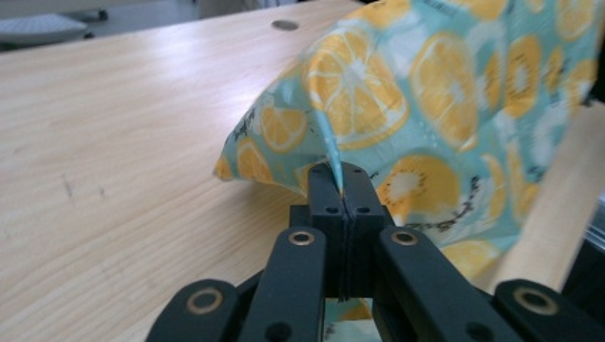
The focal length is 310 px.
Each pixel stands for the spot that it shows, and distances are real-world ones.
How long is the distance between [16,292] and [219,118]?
0.219 m

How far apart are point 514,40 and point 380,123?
0.100 metres

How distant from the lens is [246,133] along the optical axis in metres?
0.174

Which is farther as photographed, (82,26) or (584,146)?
(82,26)

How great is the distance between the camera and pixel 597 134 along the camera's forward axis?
40.4cm

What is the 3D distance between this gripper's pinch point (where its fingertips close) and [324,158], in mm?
16

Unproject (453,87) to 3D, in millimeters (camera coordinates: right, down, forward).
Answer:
(72, -39, 146)

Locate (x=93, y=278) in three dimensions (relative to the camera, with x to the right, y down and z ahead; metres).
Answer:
(-0.139, 0.072, 0.205)

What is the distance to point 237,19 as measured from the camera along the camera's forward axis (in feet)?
1.816

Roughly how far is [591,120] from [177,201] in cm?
54.7

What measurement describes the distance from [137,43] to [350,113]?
0.442 metres

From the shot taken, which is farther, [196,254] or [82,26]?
[82,26]

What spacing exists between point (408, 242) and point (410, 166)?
2.85 inches

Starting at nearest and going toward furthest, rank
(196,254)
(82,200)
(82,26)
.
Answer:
(196,254)
(82,200)
(82,26)

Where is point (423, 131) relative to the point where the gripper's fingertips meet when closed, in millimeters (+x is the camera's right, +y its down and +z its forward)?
(43, -24, 23)

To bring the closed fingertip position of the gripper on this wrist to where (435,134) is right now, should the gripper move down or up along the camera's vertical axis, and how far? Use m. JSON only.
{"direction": "up", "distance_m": 0.023}

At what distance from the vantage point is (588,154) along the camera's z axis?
1.212 feet

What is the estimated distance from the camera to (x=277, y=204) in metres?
0.266

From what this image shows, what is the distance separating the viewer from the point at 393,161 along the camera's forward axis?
0.133 meters

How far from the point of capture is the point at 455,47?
0.145 m

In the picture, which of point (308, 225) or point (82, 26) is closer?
point (308, 225)

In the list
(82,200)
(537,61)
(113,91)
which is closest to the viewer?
(537,61)

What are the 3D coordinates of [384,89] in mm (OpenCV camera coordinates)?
(35, -35, 131)

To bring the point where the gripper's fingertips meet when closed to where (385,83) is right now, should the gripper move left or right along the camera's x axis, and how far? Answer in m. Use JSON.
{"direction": "right", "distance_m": 0.025}

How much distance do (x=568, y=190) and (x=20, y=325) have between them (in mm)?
473

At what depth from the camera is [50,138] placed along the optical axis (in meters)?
0.292

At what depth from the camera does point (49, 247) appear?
0.709 feet
